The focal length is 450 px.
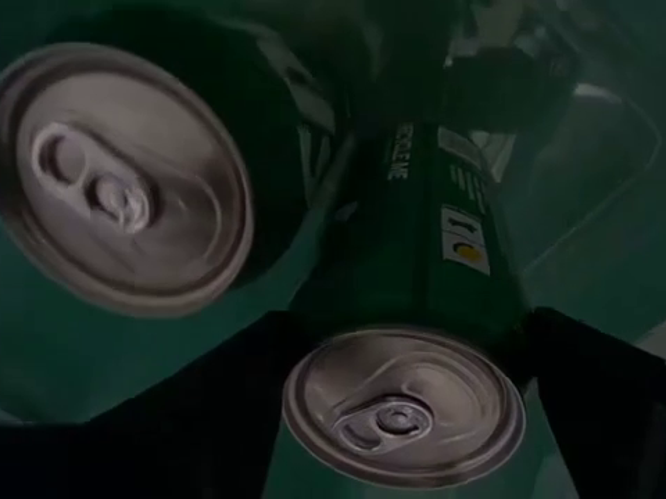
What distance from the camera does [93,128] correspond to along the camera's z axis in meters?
0.09

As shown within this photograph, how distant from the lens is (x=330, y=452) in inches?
4.21

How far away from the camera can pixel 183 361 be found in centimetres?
28.7

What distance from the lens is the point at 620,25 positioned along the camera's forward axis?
0.16 metres

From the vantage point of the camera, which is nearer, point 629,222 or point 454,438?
point 454,438

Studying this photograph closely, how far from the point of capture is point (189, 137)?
90 millimetres

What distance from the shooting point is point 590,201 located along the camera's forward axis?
0.20 metres

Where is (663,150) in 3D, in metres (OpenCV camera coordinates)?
(0.139, -0.042, 0.179)

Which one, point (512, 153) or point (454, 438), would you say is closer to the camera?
point (454, 438)

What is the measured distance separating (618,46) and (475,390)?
156 millimetres

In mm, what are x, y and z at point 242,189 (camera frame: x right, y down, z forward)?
(-19, -13, 97)

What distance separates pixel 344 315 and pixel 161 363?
0.771 ft

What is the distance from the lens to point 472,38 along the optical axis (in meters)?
0.17

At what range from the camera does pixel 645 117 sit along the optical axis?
178 mm

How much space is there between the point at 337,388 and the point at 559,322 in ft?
0.16

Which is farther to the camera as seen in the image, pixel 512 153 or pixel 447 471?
pixel 512 153

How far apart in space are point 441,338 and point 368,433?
3.4 cm

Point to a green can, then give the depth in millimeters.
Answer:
[401, 300], 90 millimeters
